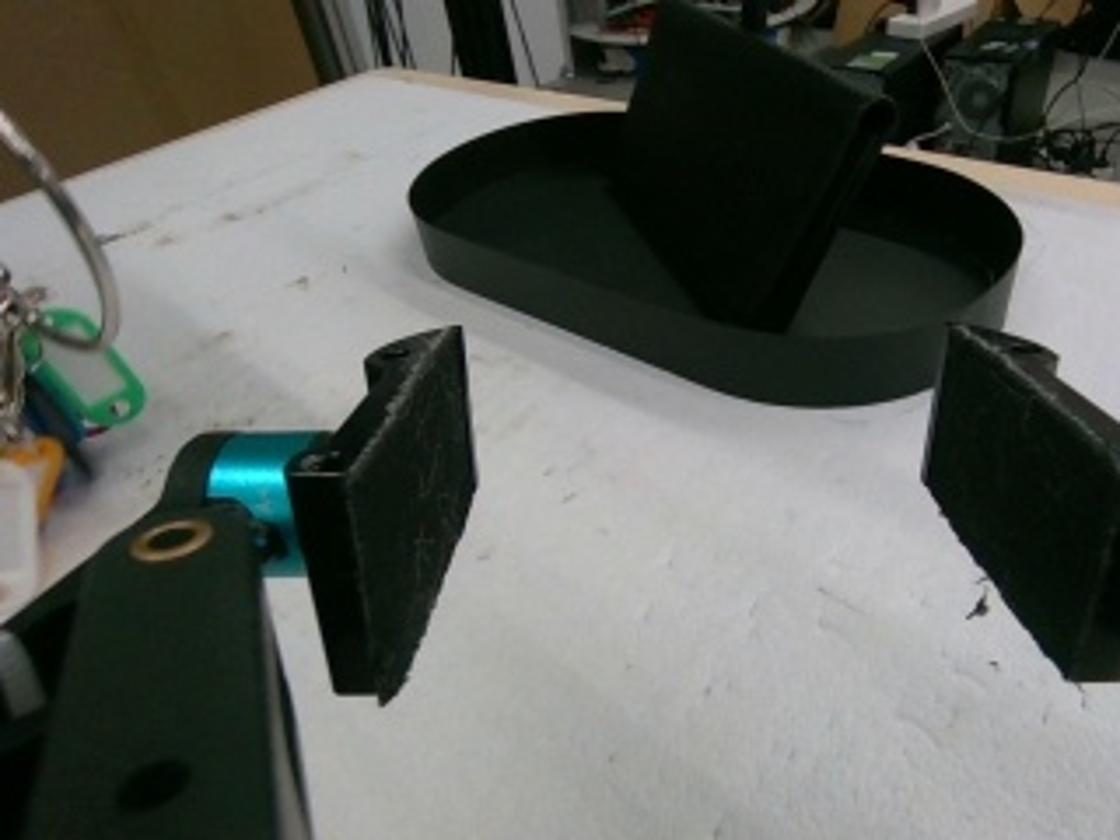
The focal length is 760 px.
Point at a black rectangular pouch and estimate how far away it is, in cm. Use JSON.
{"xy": [750, 134], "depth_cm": 29.8}
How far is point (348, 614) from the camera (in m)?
0.079
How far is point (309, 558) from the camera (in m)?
0.077
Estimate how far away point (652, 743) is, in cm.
17.9
